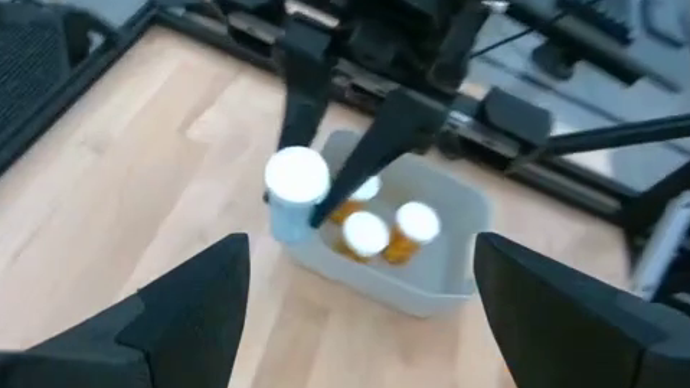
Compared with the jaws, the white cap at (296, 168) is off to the left.
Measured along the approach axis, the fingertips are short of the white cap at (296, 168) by 3.6 in.
